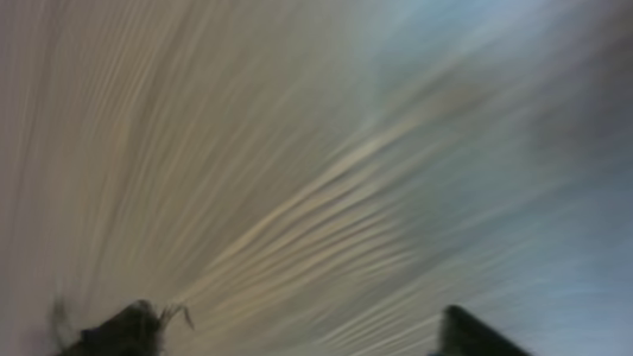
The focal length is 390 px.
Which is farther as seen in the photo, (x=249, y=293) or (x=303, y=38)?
(x=249, y=293)

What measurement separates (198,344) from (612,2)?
373 millimetres

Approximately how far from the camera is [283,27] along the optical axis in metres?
0.19

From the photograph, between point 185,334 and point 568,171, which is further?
point 185,334

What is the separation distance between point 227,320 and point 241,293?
0.04 meters

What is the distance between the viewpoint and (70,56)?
28.3cm

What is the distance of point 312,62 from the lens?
0.19 metres

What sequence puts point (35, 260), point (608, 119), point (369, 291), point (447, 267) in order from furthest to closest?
1. point (35, 260)
2. point (369, 291)
3. point (447, 267)
4. point (608, 119)

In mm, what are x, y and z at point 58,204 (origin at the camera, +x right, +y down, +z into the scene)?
(-264, 27, 384)

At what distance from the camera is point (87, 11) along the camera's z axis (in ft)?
0.84

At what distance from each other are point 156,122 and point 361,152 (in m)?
0.15

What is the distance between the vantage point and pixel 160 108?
10.14 inches

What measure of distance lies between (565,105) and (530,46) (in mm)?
26

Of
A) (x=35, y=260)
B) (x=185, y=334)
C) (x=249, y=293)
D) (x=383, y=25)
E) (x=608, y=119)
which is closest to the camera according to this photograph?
(x=608, y=119)

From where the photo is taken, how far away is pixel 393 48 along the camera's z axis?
17.3 centimetres

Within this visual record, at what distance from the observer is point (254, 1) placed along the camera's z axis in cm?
19.6

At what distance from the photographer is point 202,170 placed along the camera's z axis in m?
0.26

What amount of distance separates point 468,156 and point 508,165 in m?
0.02

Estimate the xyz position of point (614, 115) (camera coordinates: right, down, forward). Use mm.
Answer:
(110, -23, 145)

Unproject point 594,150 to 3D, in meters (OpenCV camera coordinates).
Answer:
(0.108, -0.011, 0.152)

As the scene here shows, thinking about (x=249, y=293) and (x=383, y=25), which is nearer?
(x=383, y=25)

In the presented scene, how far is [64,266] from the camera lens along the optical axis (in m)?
0.43

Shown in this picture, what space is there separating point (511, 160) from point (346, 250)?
10.4 centimetres
